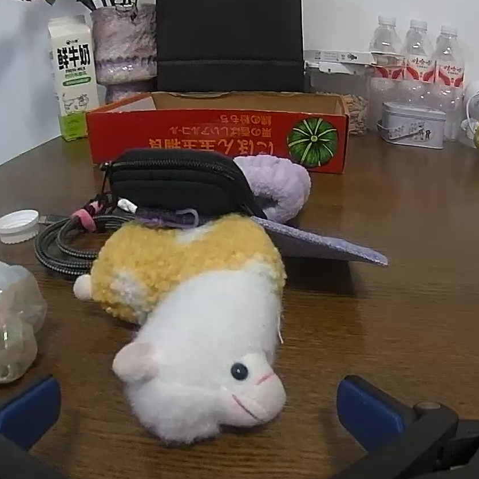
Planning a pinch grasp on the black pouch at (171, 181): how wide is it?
1.2in
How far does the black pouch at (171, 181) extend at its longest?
2.8in
